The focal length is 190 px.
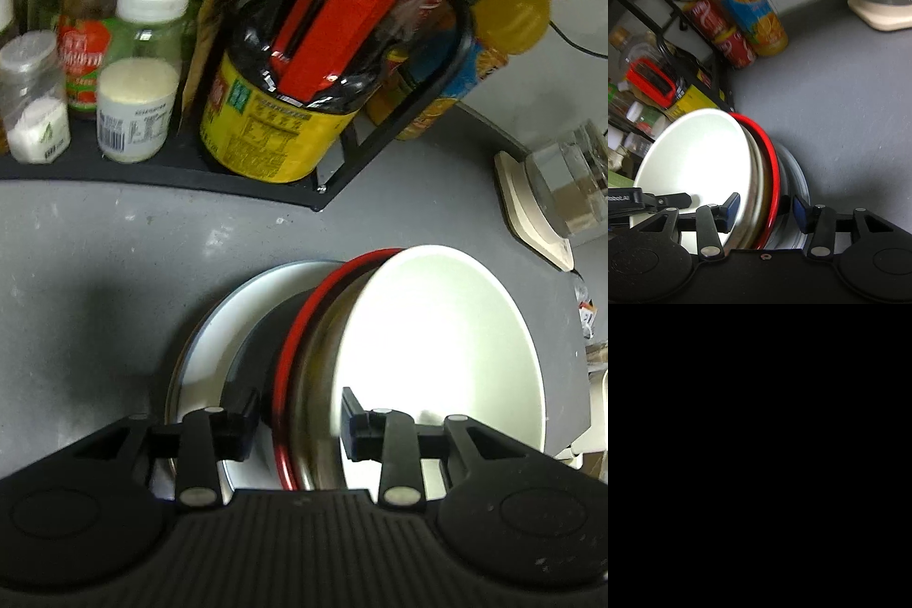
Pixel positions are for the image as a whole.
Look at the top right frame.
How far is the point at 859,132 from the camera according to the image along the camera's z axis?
21.1cm

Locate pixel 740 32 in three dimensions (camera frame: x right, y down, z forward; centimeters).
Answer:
(-4.2, -24.5, 32.4)

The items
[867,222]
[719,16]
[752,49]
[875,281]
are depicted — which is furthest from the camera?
[752,49]

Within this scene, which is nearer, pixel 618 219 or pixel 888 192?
pixel 618 219

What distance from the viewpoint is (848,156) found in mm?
208

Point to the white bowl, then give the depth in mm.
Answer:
[696,162], 188 mm

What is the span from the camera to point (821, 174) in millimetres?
216

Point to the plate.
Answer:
(801, 178)

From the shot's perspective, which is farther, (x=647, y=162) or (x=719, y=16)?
(x=719, y=16)

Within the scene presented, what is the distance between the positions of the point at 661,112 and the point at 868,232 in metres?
0.388

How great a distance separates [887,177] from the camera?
0.571 ft

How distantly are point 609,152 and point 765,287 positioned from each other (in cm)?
57.7

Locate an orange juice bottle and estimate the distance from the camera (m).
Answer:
(761, 19), 0.282 m

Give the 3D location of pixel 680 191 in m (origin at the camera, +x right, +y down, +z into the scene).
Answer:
(-0.087, 0.043, 0.189)

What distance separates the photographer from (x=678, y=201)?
0.604 ft

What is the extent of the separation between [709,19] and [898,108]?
357mm

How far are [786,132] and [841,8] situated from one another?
366 mm

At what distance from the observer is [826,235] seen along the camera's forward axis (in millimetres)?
66

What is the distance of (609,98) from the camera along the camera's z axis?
279mm

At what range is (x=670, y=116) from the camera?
11.88 inches
